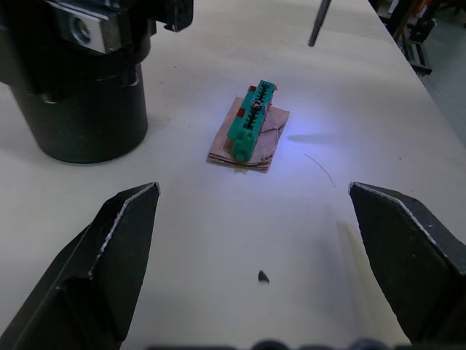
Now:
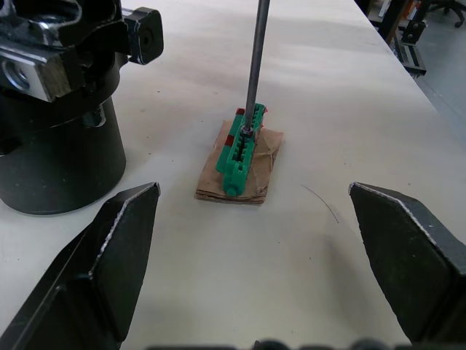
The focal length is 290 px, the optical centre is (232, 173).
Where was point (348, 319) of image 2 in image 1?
[339, 260]
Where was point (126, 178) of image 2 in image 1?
[147, 139]
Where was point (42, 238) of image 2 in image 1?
[77, 182]
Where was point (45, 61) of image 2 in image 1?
[107, 19]
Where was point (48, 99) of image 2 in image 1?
[105, 51]
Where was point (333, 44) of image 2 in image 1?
[340, 34]
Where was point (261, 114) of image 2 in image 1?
[271, 91]
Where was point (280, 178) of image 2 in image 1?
[286, 147]
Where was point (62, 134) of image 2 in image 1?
[102, 89]
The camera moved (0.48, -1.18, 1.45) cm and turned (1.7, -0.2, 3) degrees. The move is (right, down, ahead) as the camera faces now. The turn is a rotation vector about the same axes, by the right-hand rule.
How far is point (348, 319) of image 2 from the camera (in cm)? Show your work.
Match in image 1: (339, 260)
Lens distortion: small
Without the rotation = (339, 260) rotated by (-1.7, 0.2, -3) degrees = (346, 264)
Disparity in y = 264 − 319 = -55 px
Pixels from centre = 264 − 173 = 91 px
Depth = (focal length × move down − pixels from centre × move ahead) / disparity = (290 × (-1.18) − 91 × 1.45) / (-55) = (-342.2 − 131.95) / (-55) = -474.15 / (-55) = 8.6 cm
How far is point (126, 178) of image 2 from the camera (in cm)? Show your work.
Match in image 1: (147, 139)
Lens distortion: small
Without the rotation = (147, 139) rotated by (-1.7, 0.2, -3) degrees = (147, 152)
Disparity in y = 152 − 178 = -26 px
Pixels from centre = 152 − 173 = -21 px
Depth = (focal length × move down − pixels from centre × move ahead) / disparity = (290 × (-1.18) − (-21) × 1.45) / (-26) = (-342.2 − (-30.45)) / (-26) = -311.75 / (-26) = 12.0 cm
